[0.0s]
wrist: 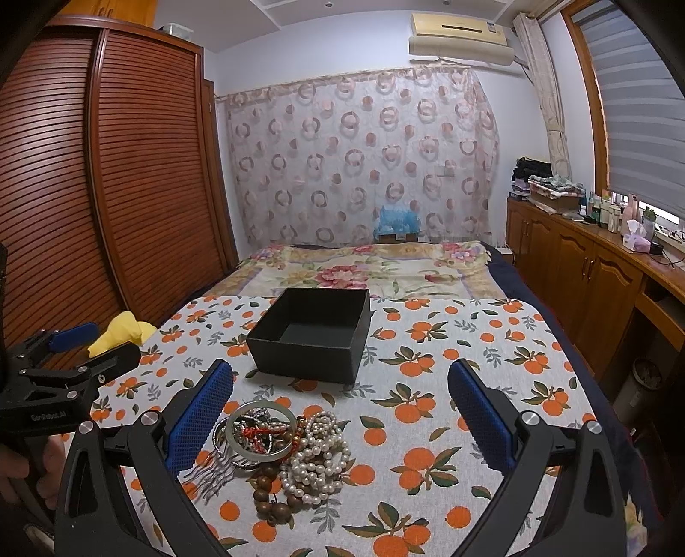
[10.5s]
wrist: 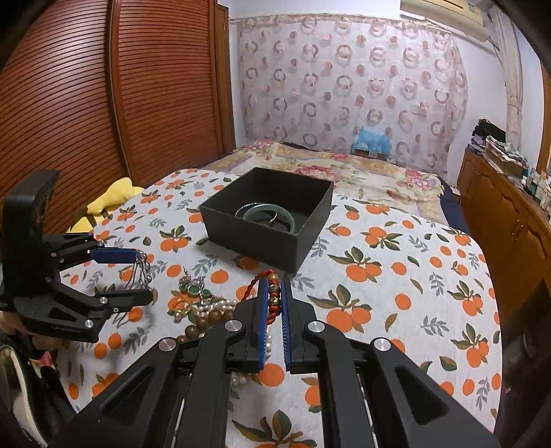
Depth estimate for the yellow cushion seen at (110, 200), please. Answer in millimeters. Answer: 556 mm
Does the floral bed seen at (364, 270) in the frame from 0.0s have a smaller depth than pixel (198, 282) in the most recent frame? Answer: No
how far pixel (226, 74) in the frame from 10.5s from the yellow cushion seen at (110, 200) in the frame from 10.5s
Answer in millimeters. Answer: 1928 mm
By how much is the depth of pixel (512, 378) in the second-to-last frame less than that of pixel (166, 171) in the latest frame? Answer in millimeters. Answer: 753 mm
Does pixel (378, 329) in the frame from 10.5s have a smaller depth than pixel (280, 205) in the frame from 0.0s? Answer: Yes
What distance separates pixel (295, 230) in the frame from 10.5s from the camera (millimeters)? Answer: 288 mm
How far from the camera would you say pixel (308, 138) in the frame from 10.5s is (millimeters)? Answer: 2012 mm
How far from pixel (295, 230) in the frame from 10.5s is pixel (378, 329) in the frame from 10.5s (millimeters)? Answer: 167 mm
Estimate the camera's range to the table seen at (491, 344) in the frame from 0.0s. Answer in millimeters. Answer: 309 mm
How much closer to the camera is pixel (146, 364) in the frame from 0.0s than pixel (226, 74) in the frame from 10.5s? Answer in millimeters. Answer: 1389 mm
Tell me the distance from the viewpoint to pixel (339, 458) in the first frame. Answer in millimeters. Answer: 204 mm
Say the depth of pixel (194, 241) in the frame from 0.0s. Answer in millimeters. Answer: 1172 mm
